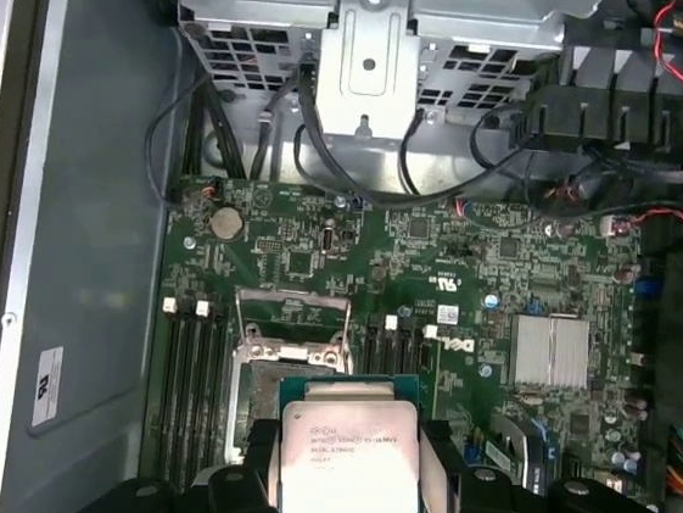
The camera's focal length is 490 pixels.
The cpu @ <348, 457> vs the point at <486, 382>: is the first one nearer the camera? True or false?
true
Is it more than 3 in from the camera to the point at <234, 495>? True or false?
true
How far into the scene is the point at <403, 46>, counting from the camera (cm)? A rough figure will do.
About 23 cm.
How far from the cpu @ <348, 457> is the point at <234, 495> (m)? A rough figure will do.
It's about 0.06 m.
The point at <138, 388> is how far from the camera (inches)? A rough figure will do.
Looks like 11 in.
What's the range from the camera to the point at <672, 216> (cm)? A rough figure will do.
29 cm, roughly.
